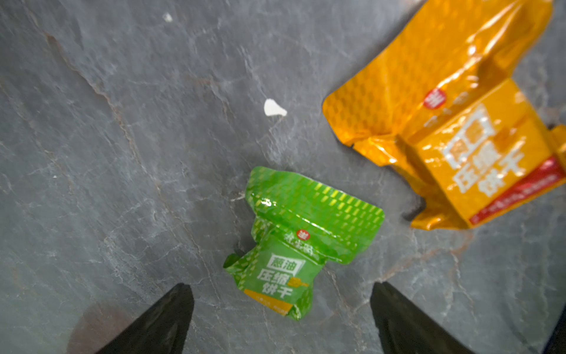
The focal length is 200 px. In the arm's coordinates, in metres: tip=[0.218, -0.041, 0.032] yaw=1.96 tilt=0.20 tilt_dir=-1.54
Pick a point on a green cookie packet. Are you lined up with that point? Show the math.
Green cookie packet: at (315, 225)
Going straight down, the gripper lands at: (284, 275)
Gap right in the picture ≈ 0.015 m
Gap up in the picture ≈ 0.028 m
Picture right, in the arm's axes = (cos(yaw), sin(yaw)) = (cos(1.96), sin(1.96)) = (-0.379, 0.925)
Picture up, in the arm's axes = (-sin(yaw), cos(yaw)) = (-0.925, -0.379)
Move = gap right × picture right + gap up × picture up = 0.015 × (-0.379, 0.925) + 0.028 × (-0.925, -0.379) = (-0.032, 0.003) m
Goal = tip + move = (0.218, -0.041) + (-0.032, 0.003) = (0.186, -0.038) m
Distance to move = √((-0.032)² + 0.003²) = 0.032 m
Lined up (within 0.02 m)? 0.032 ≥ 0.02, so no
